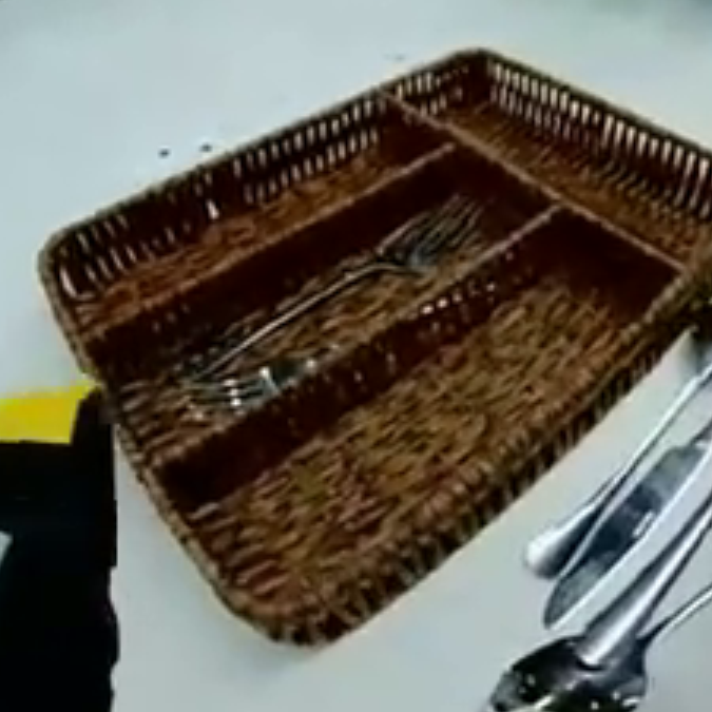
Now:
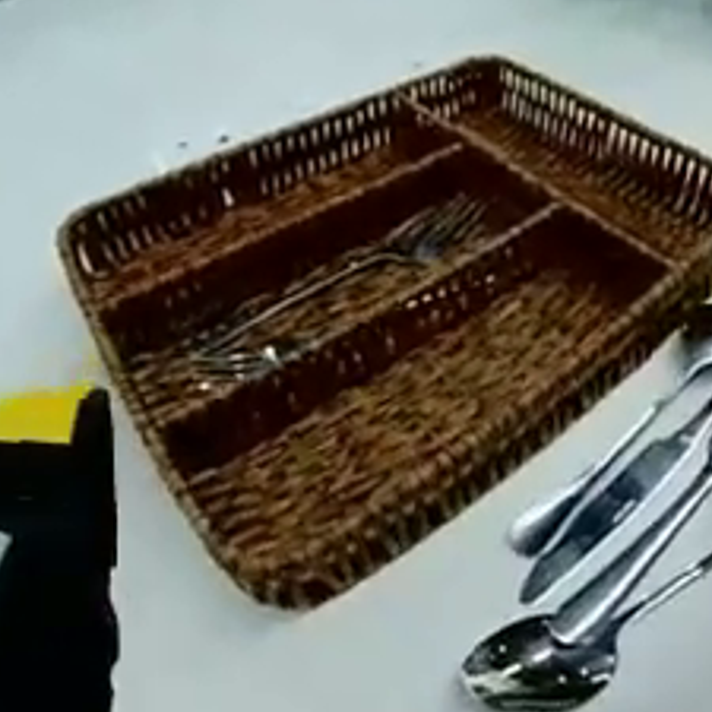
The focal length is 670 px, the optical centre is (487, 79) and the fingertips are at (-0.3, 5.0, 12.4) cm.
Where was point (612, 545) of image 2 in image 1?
[634, 560]
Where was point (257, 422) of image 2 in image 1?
[258, 452]
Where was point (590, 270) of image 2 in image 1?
[592, 272]
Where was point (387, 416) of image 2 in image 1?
[393, 437]
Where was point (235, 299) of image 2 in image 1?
[226, 319]
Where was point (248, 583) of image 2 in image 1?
[260, 624]
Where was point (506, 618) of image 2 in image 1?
[530, 645]
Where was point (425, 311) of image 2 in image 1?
[426, 324]
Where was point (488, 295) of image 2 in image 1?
[490, 304]
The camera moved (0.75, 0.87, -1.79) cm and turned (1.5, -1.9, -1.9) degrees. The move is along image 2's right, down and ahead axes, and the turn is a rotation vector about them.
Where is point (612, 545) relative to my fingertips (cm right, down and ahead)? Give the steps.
In image 1: (634, 560)
Lens distortion: too large to triangulate
Depth by eye ≈ 22.6 cm
Right of the camera ≈ 5.2 cm
Down from the camera ≈ 19.4 cm
Offset = (right, down, depth) − fingertips = (5.2, 19.4, 22.6) − (-0.3, 5.0, 12.4) = (5.5, 14.4, 10.2) cm
Between the fingers? no
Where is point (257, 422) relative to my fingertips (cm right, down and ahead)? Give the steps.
In image 1: (258, 452)
Lens distortion: too large to triangulate
Depth by eye ≈ 25.8 cm
Right of the camera ≈ -10.2 cm
Down from the camera ≈ 15.3 cm
Offset = (right, down, depth) − fingertips = (-10.2, 15.3, 25.8) − (-0.3, 5.0, 12.4) = (-9.9, 10.3, 13.4) cm
Between the fingers? no
